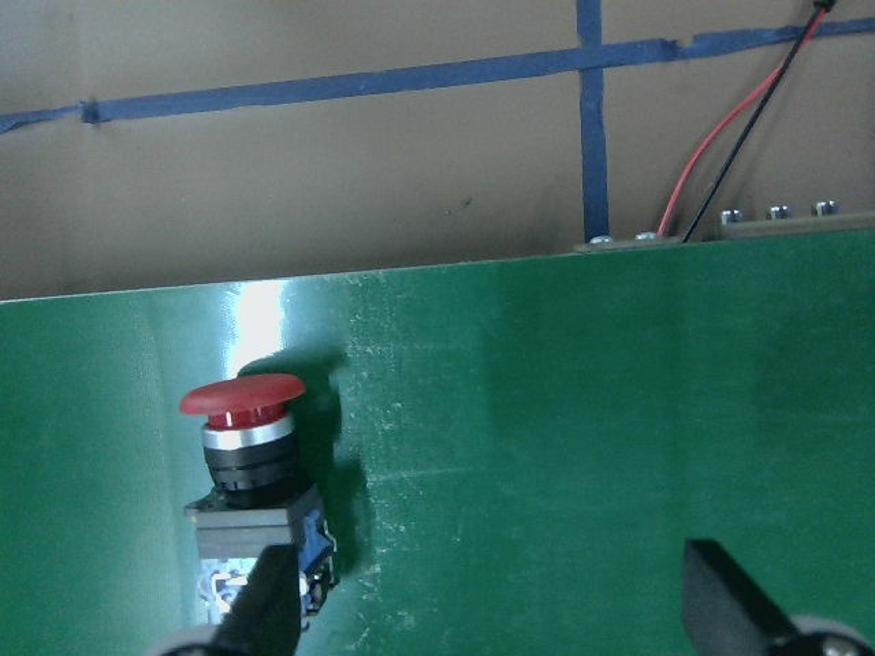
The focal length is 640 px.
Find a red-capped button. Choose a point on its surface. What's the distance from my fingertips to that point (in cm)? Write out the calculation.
Where the fingertips would meet: at (487, 556), depth ≈ 16.0 cm
Red-capped button: at (248, 402), depth ≈ 20.8 cm
Ahead = object depth − fingertip depth = 20.8 − 16.0 = 4.8 cm
Right of the fingertips ≈ -7.5 cm
Down from the fingertips ≈ -3.3 cm
Distance = √(ahead² + right² + down²) = √(4.8² + (-7.5)² + (-3.3)²) = 9.5 cm
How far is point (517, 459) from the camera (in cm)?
21.5
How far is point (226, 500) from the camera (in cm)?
21.3
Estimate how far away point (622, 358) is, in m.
0.21
